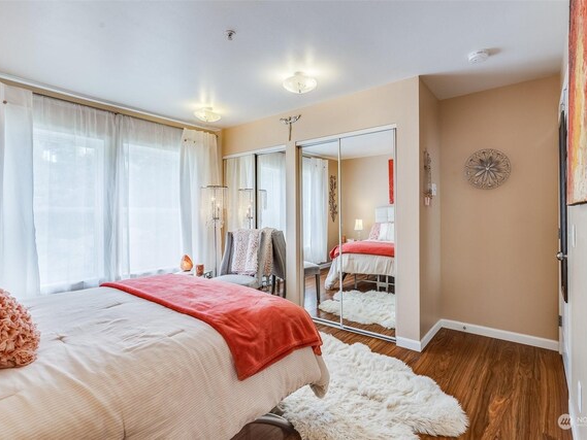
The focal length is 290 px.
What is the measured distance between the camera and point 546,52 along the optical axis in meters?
2.25

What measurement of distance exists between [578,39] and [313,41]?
159cm

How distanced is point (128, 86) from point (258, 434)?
3.23m

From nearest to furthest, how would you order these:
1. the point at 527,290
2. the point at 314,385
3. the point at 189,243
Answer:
1. the point at 314,385
2. the point at 527,290
3. the point at 189,243

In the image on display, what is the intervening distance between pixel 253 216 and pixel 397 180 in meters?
2.10

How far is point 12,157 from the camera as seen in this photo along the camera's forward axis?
2752 millimetres

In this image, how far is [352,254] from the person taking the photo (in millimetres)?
3413

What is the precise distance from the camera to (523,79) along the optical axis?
274 cm

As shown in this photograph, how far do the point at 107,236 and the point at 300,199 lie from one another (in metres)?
2.24

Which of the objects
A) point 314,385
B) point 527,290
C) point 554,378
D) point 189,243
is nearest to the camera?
point 314,385

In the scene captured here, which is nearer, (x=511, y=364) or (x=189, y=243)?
(x=511, y=364)

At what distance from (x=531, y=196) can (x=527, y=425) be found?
202 cm

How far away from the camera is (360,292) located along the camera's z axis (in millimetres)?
3382

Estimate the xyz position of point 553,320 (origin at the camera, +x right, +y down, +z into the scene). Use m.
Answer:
(2.44, 0.95, 2.65)

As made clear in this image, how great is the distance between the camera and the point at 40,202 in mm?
2936

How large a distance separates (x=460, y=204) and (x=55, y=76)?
4.22m

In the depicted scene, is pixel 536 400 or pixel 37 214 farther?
pixel 37 214

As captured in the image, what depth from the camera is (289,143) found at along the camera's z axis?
3.70m

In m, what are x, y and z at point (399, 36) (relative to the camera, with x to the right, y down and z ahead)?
(0.78, -1.34, 2.11)

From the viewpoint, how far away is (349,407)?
6.27 feet

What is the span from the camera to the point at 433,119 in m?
3.09

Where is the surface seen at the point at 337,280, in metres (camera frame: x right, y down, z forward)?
(0.54, 0.73, 3.51)

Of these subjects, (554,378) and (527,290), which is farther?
(527,290)
